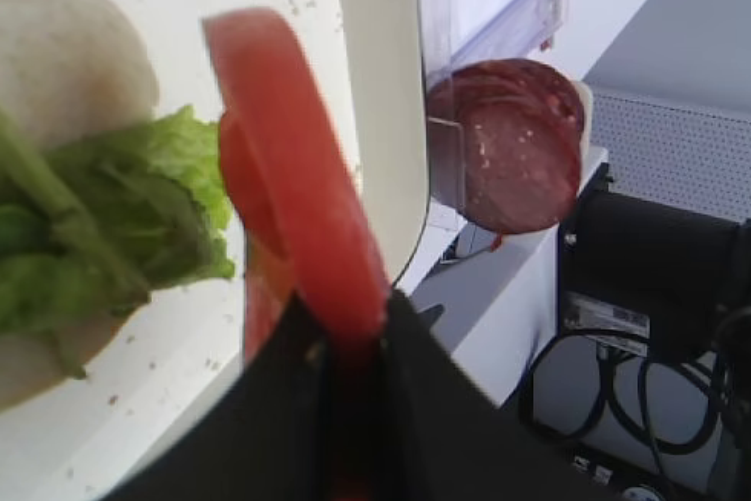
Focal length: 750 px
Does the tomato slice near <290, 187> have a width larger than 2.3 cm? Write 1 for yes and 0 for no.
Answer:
0
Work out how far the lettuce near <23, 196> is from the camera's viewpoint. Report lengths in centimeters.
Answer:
About 13 cm.
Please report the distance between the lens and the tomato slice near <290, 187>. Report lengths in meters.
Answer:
0.09 m, roughly.
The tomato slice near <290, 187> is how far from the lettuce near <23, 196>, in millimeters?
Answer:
Straight line: 62 mm.
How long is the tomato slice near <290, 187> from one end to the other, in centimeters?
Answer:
About 5 cm, I think.
